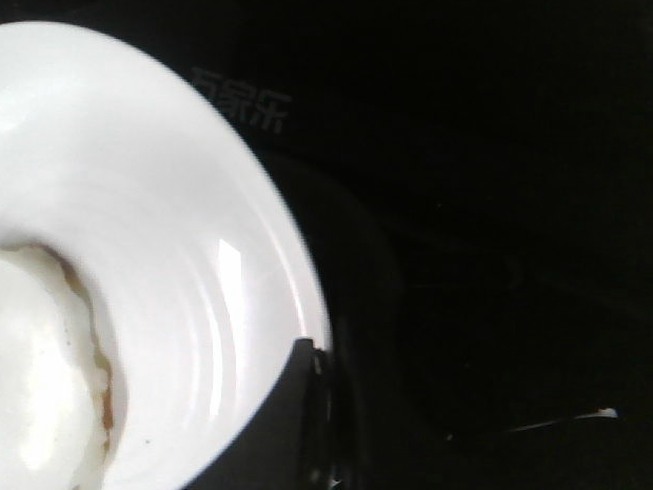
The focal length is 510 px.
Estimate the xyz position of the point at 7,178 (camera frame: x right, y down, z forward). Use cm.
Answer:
(-9.1, -1.9, 14.9)

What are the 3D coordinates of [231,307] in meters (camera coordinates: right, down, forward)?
(-0.025, 0.016, 0.135)

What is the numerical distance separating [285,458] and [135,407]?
0.087 m

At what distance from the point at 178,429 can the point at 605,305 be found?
0.410 ft

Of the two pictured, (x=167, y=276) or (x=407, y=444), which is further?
(x=167, y=276)

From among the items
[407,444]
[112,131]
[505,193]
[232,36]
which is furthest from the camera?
[232,36]

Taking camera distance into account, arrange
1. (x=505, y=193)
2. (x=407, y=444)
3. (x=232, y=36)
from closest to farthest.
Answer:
(x=407, y=444) < (x=505, y=193) < (x=232, y=36)

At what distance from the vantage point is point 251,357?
13.2 cm

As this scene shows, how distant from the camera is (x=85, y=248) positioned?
14.6 cm

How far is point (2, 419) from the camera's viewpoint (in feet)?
0.481

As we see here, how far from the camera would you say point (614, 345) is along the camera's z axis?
150 millimetres

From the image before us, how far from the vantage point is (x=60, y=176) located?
0.481 feet

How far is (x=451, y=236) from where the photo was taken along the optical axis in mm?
163

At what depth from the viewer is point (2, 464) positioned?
146 millimetres

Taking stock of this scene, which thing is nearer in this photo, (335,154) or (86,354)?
(86,354)

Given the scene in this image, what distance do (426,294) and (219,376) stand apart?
6.9cm

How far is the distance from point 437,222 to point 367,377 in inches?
3.27

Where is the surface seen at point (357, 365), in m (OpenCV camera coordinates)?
(0.006, 0.023, 0.097)

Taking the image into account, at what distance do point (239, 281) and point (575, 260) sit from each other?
0.324ft

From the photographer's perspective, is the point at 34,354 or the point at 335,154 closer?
the point at 34,354

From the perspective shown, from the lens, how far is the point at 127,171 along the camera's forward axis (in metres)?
0.141

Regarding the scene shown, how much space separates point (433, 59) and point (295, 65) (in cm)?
4.8

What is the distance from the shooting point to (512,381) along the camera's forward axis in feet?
0.512
